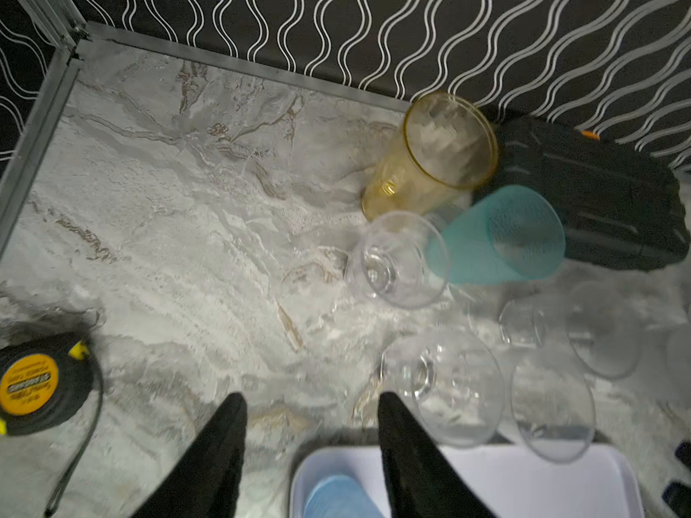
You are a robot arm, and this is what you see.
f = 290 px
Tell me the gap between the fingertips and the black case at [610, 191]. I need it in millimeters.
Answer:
About 441 millimeters.
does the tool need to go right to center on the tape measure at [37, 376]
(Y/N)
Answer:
N.
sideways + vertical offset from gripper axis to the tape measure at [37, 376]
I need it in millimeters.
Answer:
You'd move 224 millimeters to the left and 108 millimeters down.
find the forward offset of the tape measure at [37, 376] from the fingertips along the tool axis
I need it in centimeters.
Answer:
10.2 centimeters along the approach axis.
